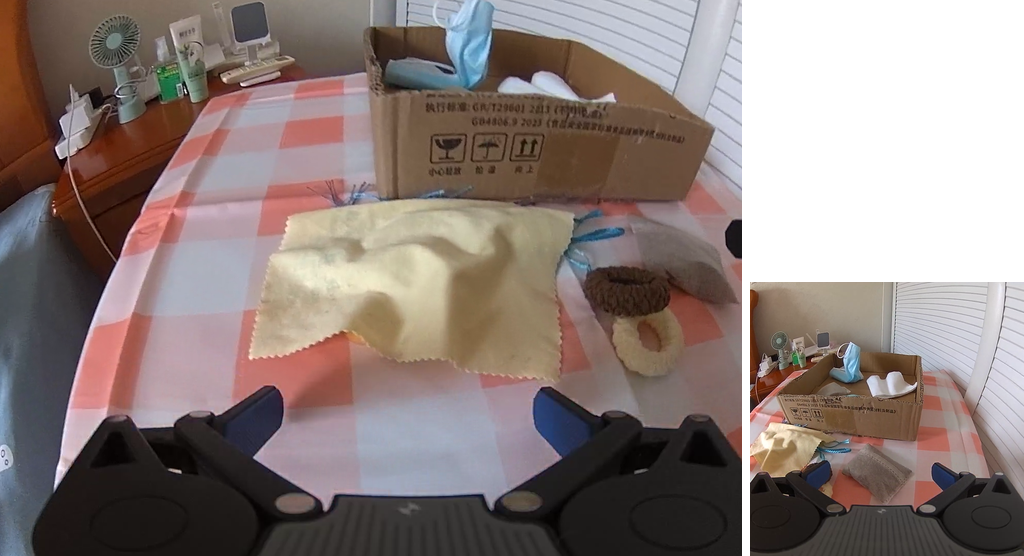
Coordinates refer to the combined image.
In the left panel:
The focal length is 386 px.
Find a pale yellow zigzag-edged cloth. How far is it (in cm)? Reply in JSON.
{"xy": [413, 283], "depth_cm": 17.1}
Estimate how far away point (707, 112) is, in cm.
32.9
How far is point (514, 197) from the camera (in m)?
0.238
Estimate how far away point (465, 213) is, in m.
0.201
